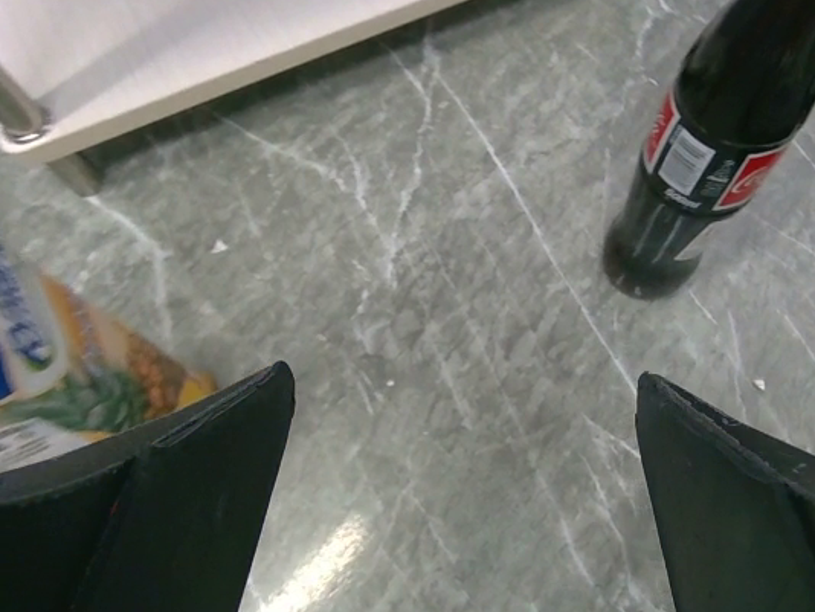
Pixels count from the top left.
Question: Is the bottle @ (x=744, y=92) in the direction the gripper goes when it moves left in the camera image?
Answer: no

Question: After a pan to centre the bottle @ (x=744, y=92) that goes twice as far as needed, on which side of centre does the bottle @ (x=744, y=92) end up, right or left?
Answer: left

